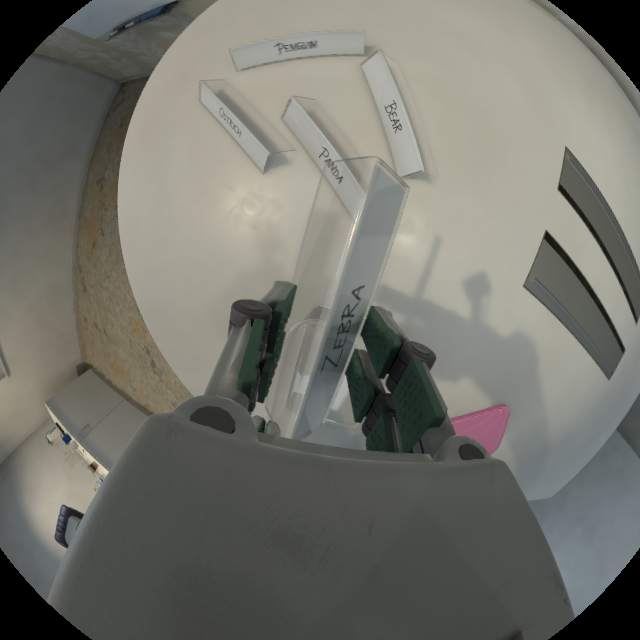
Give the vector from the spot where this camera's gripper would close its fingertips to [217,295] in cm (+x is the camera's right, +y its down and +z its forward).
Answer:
(-14.1, -4.8, 17.2)

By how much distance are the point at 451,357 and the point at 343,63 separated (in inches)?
16.64

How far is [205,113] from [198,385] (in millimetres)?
430

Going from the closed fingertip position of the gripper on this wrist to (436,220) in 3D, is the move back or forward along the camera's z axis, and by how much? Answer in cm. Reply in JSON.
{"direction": "forward", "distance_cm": 10.6}

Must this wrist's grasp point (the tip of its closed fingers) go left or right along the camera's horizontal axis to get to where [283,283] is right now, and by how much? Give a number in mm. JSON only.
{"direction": "left", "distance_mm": 21}

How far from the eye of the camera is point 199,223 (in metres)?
0.27

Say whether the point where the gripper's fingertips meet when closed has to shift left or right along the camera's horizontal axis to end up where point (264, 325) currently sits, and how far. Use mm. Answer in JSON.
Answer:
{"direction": "left", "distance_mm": 22}

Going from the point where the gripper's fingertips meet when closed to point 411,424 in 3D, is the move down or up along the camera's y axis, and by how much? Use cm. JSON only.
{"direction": "down", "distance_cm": 1.8}

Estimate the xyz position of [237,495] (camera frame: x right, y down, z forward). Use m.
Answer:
(-0.011, 0.023, 0.024)

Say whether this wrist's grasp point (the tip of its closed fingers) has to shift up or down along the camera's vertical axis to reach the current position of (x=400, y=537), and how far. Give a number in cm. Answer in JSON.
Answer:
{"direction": "down", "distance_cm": 1.6}

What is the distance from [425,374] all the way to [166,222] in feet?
1.18

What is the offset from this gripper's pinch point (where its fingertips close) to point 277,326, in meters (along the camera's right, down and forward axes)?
(-0.019, -0.012, -0.035)

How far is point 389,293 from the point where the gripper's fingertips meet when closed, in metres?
0.17

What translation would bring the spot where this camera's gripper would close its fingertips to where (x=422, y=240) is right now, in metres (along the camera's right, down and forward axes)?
(0.116, -0.106, 0.117)

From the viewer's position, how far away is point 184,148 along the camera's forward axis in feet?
0.76

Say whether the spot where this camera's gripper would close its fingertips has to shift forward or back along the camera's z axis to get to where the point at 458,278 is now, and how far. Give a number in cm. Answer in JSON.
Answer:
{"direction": "forward", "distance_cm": 12.6}

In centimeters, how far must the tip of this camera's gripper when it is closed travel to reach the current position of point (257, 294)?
18.9

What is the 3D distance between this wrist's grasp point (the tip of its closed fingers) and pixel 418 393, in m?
0.07

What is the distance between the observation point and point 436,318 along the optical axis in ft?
0.90

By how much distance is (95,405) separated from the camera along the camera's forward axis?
148.9 cm
